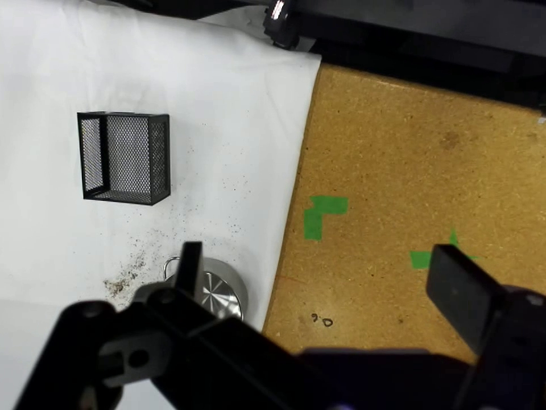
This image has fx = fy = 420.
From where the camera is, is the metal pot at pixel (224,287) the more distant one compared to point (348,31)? Yep.
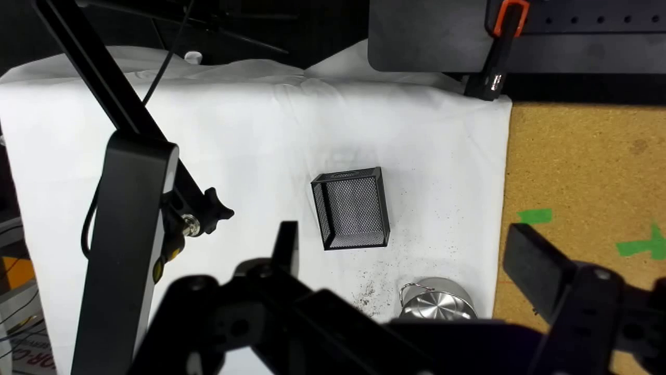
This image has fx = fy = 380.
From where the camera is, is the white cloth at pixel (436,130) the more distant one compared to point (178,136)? Nope.
